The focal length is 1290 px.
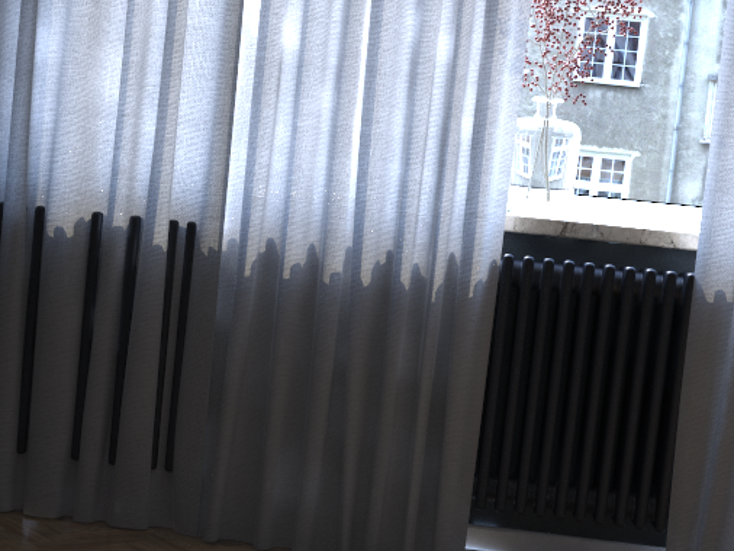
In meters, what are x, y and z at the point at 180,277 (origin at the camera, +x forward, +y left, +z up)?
(3.04, 0.44, -0.01)

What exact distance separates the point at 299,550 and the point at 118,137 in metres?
1.05

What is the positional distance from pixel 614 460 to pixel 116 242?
1298 mm

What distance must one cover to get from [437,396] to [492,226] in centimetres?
41

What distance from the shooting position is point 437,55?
9.61ft

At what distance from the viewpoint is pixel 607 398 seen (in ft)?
9.92

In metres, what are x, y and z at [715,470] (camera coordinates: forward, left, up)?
(2.86, -0.78, -0.44)

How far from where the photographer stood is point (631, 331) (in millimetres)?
3062

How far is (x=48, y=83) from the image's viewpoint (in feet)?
10.0

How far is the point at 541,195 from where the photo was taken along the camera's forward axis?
10.1 ft

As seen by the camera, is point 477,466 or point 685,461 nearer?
point 685,461

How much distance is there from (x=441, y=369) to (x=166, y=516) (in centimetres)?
76

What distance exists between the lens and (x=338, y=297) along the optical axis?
2935mm

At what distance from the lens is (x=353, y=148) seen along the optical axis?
2.96 metres

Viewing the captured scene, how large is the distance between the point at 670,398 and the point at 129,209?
134 cm

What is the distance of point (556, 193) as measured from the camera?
3.08 m

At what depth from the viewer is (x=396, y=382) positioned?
2927 millimetres

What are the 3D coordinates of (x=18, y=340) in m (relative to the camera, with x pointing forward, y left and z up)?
(3.04, 0.83, -0.15)

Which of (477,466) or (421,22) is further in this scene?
(477,466)

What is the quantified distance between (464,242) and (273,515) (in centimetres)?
77
